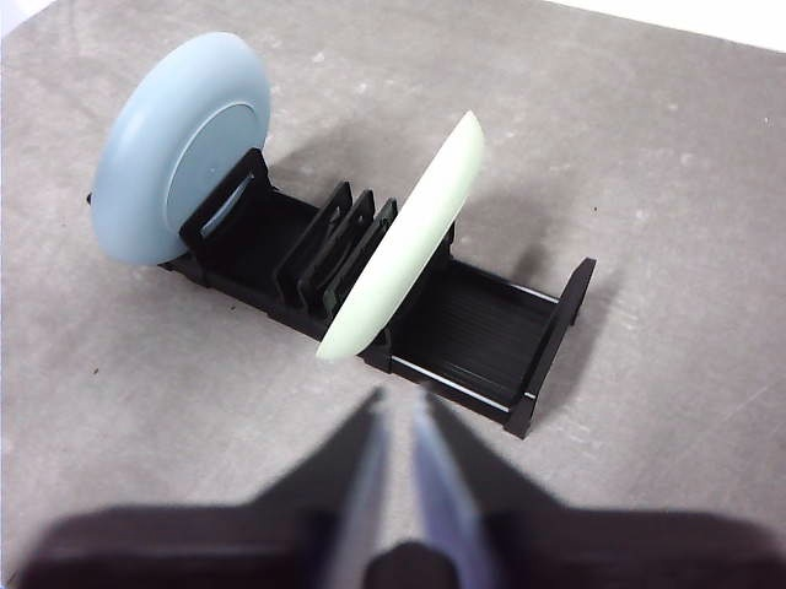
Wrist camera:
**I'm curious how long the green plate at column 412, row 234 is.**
about 6.7 inches

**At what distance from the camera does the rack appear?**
about 17.6 inches

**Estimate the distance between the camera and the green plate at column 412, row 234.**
about 11.5 inches

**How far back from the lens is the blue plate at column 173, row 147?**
about 14.5 inches

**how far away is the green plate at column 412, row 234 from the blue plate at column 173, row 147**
about 7.3 inches

